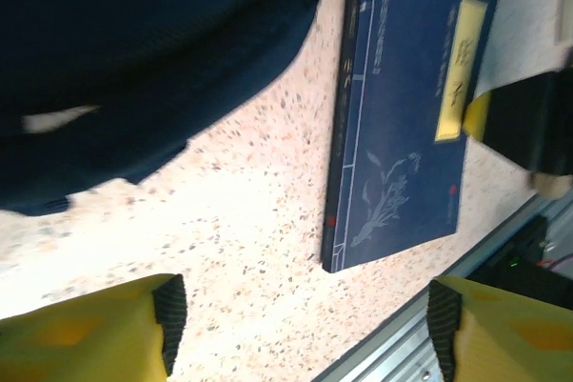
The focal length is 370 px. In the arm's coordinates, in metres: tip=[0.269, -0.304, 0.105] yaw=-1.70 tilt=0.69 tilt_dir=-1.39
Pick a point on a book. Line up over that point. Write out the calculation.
Book: pixel (404, 110)
Spot straight below the gripper: (176, 190)
Offset right in the picture ≈ 0.138 m
Offset up in the picture ≈ 0.024 m
Picture right, in the arm's axes = (cos(yaw), sin(yaw)) = (cos(-1.70), sin(-1.70)) = (-0.129, -0.992)
Picture up, in the arm's axes = (-sin(yaw), cos(yaw)) = (0.992, -0.129)
Move = offset right · picture right + offset up · picture up = 0.138 · (-0.129, -0.992) + 0.024 · (0.992, -0.129) = (0.006, -0.140) m
Target = tip + move = (0.269, -0.304) + (0.006, -0.140) = (0.275, -0.444) m
Distance to move = √(0.006² + (-0.140)²) = 0.140 m
Lined up before moving (within 0.02 m)? 0.140 ≥ 0.02, so no
